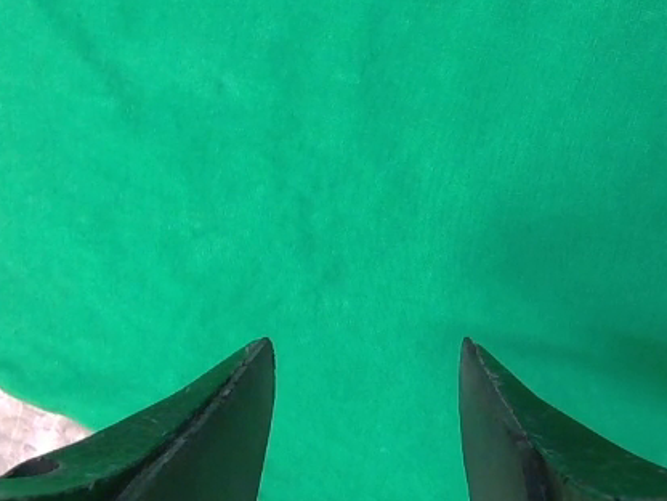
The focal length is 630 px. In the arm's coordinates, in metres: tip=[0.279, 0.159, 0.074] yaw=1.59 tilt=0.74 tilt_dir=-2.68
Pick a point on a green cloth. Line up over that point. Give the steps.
Green cloth: at (568, 130)
Where the gripper would land: (441, 298)
Gap right in the picture ≈ 0.037 m
Gap up in the picture ≈ 0.052 m
Picture right, in the arm's axes = (cos(yaw), sin(yaw)) = (cos(1.59), sin(1.59)) = (-0.019, 1.000)
Picture up, in the arm's axes = (-sin(yaw), cos(yaw)) = (-1.000, -0.019)
Move = gap right * picture right + gap up * picture up = 0.037 * (-0.019, 1.000) + 0.052 * (-1.000, -0.019) = (-0.053, 0.036) m
Goal = tip + move = (0.279, 0.159) + (-0.053, 0.036) = (0.226, 0.195) m
Length of the move = sqrt((-0.053)^2 + 0.036^2) = 0.064 m
Lined up to begin with (within 0.02 m)? 0.064 >= 0.02, so no
